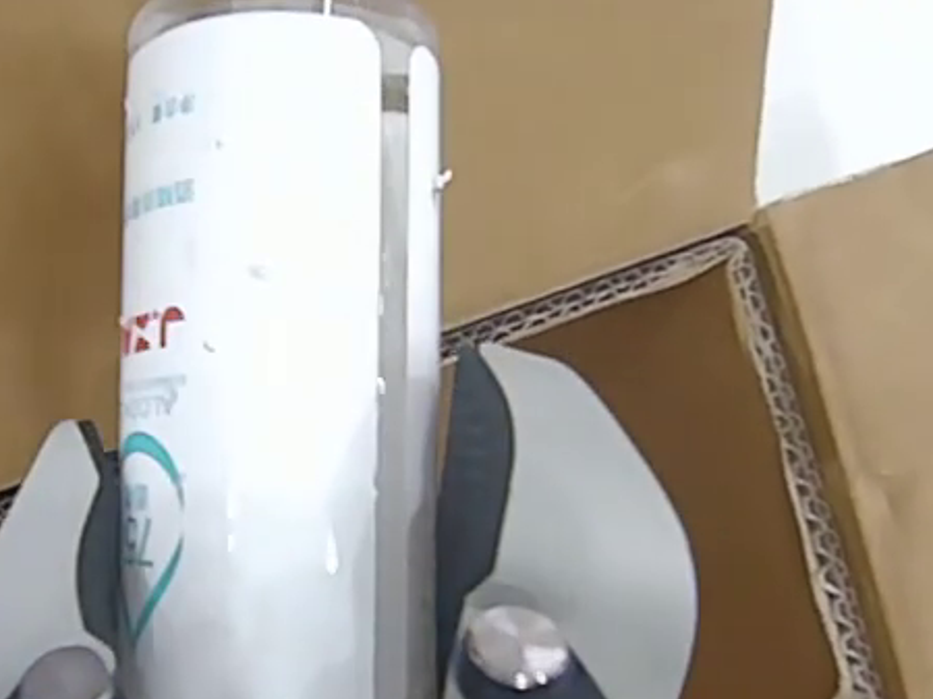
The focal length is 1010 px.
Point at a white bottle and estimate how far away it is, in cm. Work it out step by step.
Position in the image: (272, 225)
Edges: (120, 524), (433, 529)
Size in the image = sqrt((433 - 120)^2 + (529 - 524)^2) = 313 px
Real size: about 3.3 cm
Distance from the camera = focal length * real size / size in the image = 1010 * 3.3 / 313 = 10.6 cm
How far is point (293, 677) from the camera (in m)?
0.101
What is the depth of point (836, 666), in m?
0.230
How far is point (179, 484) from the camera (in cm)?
10.4
